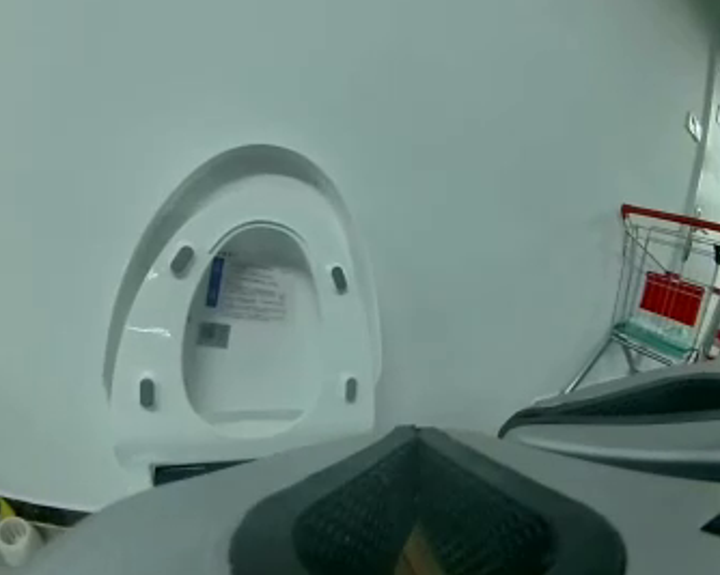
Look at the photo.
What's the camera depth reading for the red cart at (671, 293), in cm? approximately 85.8 centimetres
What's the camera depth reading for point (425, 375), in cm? approximately 82.2 centimetres
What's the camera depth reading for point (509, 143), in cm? approximately 70.3 centimetres
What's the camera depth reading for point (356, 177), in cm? approximately 61.6 centimetres
